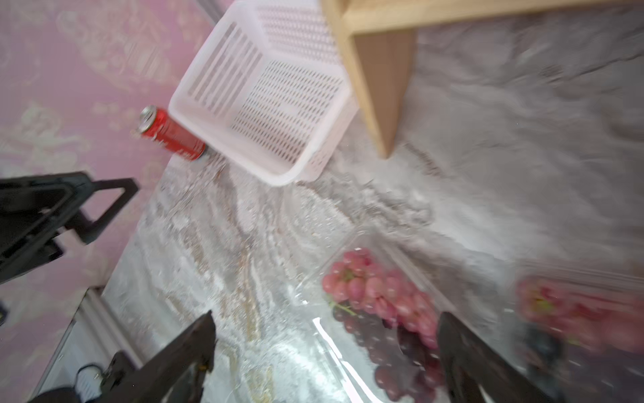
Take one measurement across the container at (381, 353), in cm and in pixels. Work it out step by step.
True size: about 16.2 cm
Edges: (334, 373), (429, 281)
Size in the image = sqrt((429 - 334)^2 + (373 - 281)^2) = 132 px
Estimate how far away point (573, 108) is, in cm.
27.0
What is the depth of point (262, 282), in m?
0.367
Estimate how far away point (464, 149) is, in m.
0.305
